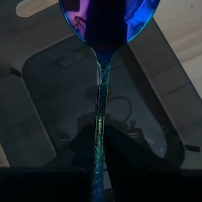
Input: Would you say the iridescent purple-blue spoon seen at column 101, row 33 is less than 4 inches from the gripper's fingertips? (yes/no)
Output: Yes
